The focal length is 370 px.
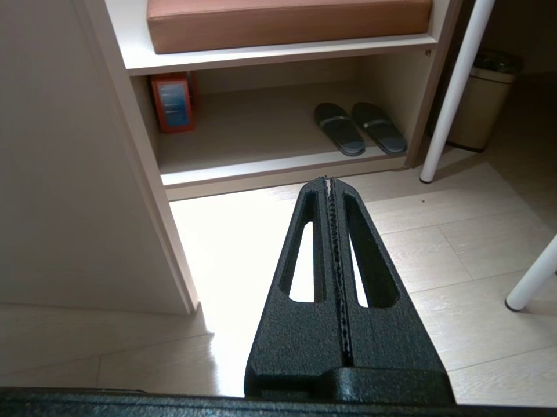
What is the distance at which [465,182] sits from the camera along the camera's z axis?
118.0 centimetres

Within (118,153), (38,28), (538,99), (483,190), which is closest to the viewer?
(38,28)

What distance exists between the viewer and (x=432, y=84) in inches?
41.29

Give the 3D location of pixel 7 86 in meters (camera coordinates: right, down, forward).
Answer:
(-0.362, -0.164, 0.513)

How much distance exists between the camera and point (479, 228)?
1055mm

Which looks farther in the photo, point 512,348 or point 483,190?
point 483,190

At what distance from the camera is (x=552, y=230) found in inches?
40.74

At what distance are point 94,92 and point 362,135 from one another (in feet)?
3.003

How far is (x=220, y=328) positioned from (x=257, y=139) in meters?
0.633

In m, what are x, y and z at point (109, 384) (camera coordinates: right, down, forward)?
(-0.356, 0.374, 0.803)

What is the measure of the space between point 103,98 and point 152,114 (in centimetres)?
73.6

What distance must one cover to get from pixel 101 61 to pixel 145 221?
29.7 cm

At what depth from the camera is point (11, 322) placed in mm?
904

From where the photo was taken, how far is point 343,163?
1191 mm

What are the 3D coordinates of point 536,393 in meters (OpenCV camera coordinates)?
(0.540, 0.387, 0.755)

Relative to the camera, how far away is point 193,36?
0.879m

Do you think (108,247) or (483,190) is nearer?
(108,247)

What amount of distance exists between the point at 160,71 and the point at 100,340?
24.95 inches

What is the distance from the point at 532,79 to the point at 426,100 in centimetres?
87.2

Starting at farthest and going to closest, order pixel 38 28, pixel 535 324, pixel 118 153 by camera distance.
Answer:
1. pixel 535 324
2. pixel 118 153
3. pixel 38 28

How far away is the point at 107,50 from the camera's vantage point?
1.557 ft

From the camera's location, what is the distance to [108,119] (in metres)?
0.539

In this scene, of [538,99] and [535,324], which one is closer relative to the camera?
[535,324]
